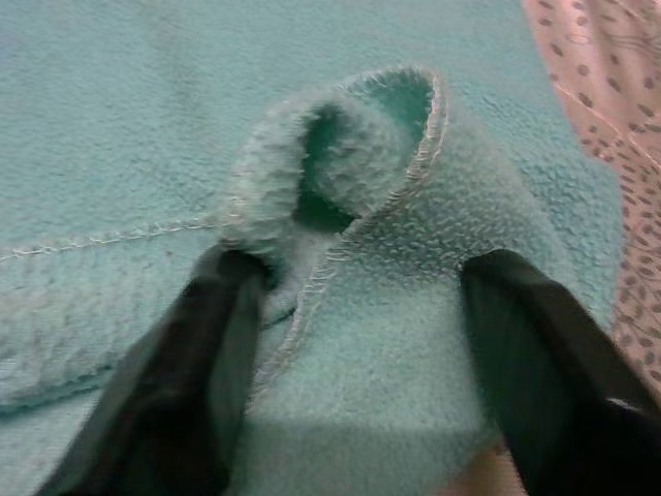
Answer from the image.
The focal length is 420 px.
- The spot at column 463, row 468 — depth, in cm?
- 9.1 centimeters
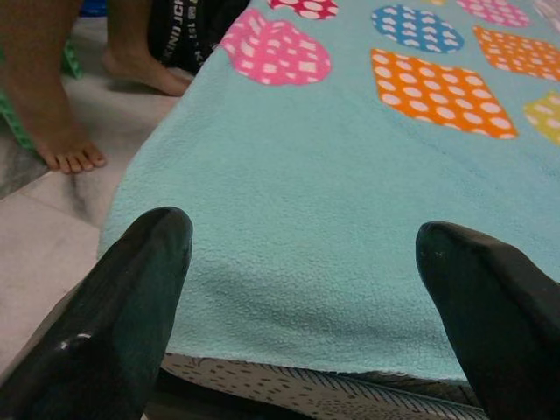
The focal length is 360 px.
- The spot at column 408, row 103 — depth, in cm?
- 34.6 centimeters
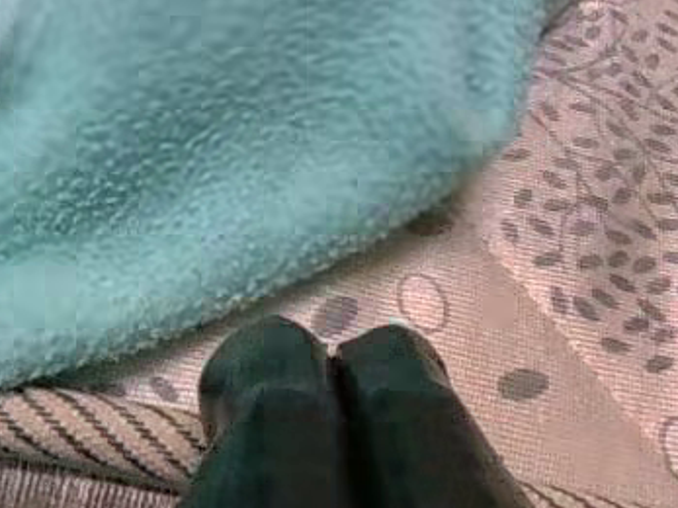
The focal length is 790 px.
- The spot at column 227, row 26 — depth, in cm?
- 10.1 centimeters
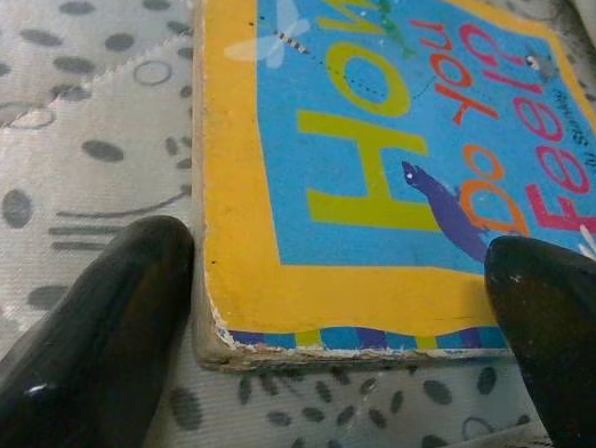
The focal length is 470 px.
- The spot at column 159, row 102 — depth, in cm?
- 11.7 centimeters
